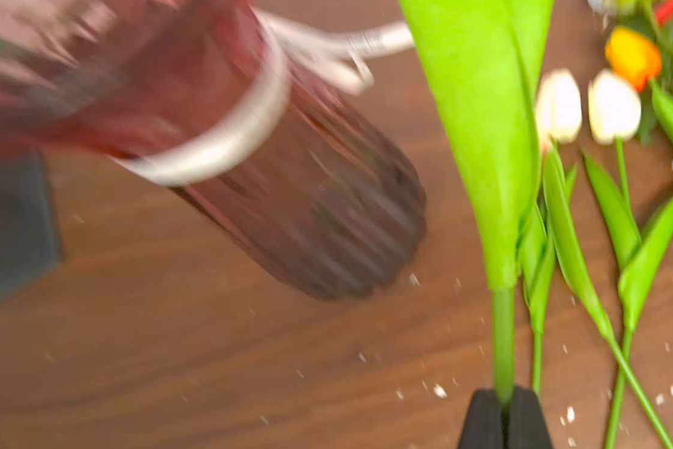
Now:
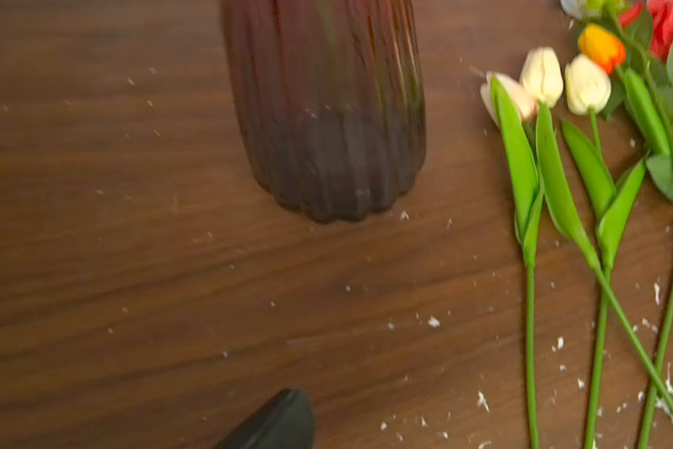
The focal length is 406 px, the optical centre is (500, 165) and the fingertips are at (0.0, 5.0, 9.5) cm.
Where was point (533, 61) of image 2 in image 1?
[544, 91]
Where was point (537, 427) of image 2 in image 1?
out of view
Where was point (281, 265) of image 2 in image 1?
[306, 337]
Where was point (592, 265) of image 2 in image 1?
[604, 334]
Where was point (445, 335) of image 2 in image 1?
[451, 405]
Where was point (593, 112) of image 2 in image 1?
[619, 142]
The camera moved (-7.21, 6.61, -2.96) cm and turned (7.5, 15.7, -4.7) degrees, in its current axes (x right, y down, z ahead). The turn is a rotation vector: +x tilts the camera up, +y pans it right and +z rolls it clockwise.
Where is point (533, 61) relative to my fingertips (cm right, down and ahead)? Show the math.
In image 1: (544, 91)
Lens distortion: small
Corrected for the turn = (544, 91) rotated by (-7.5, -15.7, 4.7) degrees = (436, 144)
Shift in x = 436 - 533 = -97 px
Pixels from centre = 436 - 500 = -64 px
Depth = (focal length * move right - pixels from centre * move ahead) / shift = (406 * (-7.21) - (-64) * (-2.96)) / (-97) = (-2927.26 - 189.44) / (-97) = -3116.7 / (-97) = 32.1 cm
Right of the camera ~ 2.6 cm
Down from the camera ~ -7.7 cm
From the fingertips = (right, down, depth) - fingertips = (2.6, -7.7, 32.1) - (0.0, 5.0, 9.5) = (2.6, -12.7, 22.6) cm
If I closed now, would that point be between the fingertips? no
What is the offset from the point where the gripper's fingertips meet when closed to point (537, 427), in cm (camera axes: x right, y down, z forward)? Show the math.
In image 1: out of view, so can't triangulate
Depth ~ 22.7 cm
Right of the camera ~ 2.0 cm
Down from the camera ~ 13.6 cm
From the fingertips = (right, down, depth) - fingertips = (2.0, 13.6, 22.7) - (0.0, 5.0, 9.5) = (2.0, 8.6, 13.2) cm
If I closed now, would that point be between the fingertips? no
